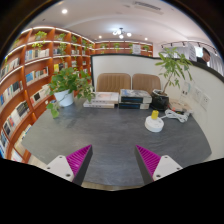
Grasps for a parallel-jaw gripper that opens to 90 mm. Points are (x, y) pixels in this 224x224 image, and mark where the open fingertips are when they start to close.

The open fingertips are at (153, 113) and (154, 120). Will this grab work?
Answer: Yes

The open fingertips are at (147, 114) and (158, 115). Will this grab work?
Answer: Yes

